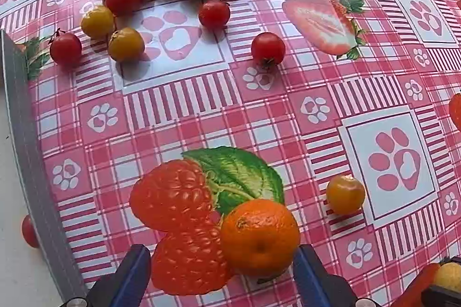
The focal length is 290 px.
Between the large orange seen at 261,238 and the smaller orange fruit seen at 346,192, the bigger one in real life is the large orange.
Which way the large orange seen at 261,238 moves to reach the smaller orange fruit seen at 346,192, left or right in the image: right.
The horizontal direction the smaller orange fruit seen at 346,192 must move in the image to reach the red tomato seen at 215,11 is left.
